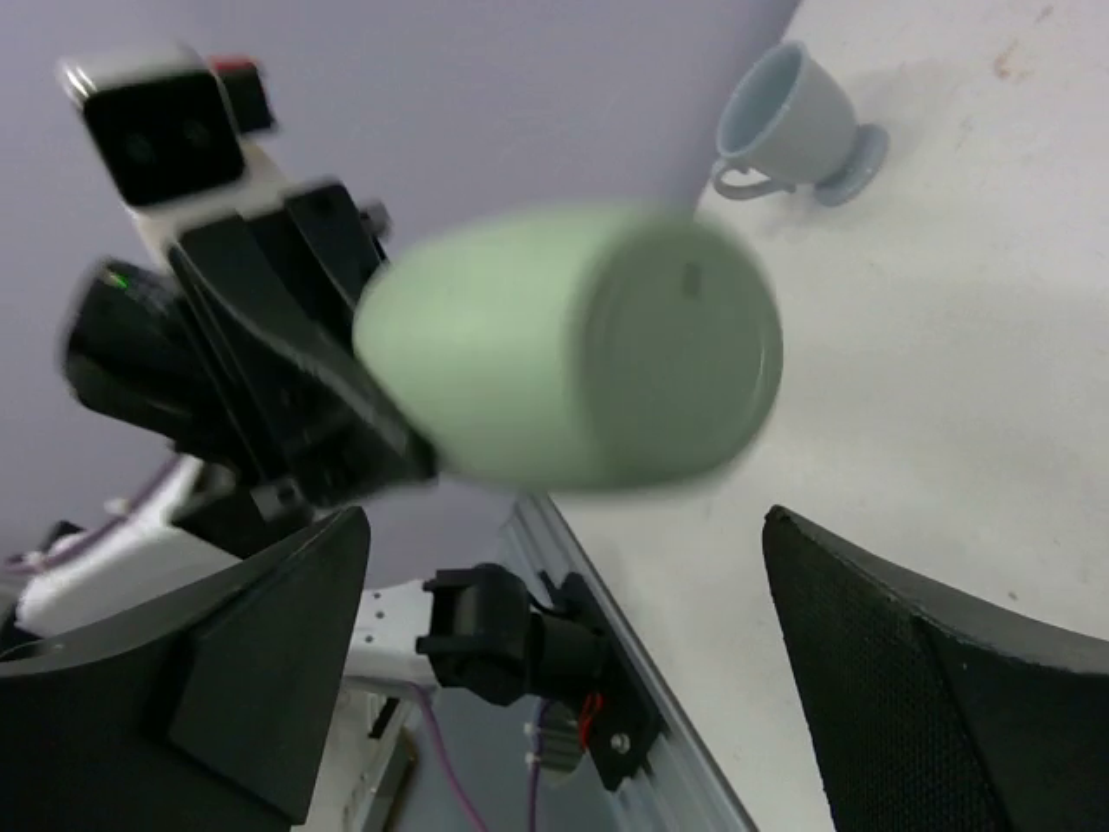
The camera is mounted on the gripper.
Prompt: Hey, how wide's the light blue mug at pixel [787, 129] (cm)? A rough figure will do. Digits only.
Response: 11

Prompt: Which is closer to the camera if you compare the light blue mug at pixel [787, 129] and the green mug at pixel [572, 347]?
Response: green mug

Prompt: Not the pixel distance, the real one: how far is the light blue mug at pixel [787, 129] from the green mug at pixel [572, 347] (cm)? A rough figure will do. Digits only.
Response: 41

